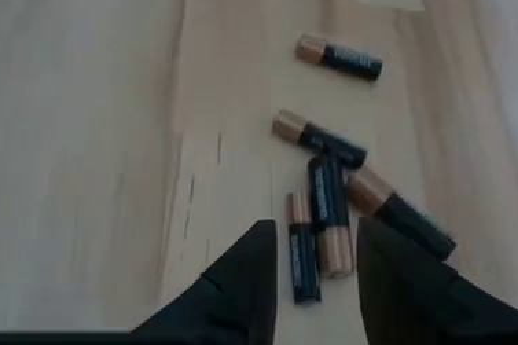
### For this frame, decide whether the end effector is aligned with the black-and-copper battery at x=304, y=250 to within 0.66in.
no

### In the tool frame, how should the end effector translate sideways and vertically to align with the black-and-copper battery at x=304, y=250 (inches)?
Go 0.2in right and 1.4in down.

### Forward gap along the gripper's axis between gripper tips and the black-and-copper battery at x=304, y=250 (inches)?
1.9in more.

